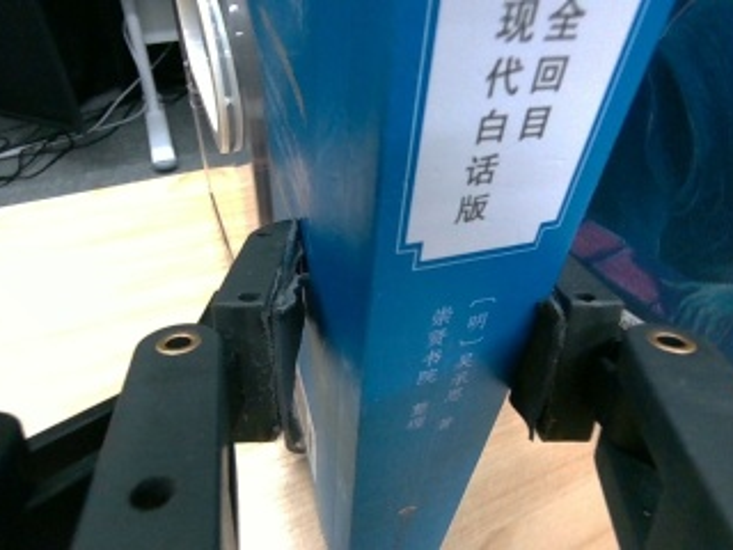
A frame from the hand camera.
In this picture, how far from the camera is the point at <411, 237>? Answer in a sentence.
From the lens, the point at <411, 237> is about 67 mm away.
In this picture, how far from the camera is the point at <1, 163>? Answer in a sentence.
From the lens, the point at <1, 163> is about 1431 mm away.
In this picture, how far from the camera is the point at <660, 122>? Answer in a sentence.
From the lens, the point at <660, 122> is about 138 mm away.
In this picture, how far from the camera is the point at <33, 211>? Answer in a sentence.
From the lens, the point at <33, 211> is about 260 mm away.
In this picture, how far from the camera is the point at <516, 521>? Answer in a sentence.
From the lens, the point at <516, 521> is about 157 mm away.
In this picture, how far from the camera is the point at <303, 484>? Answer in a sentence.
From the lens, the point at <303, 484> is about 161 mm away.
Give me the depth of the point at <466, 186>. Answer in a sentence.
The point at <466, 186> has a depth from the camera of 60 mm.
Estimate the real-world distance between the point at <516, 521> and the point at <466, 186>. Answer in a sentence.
Going straight from the point at <516, 521> to the point at <466, 186> covers 135 mm.
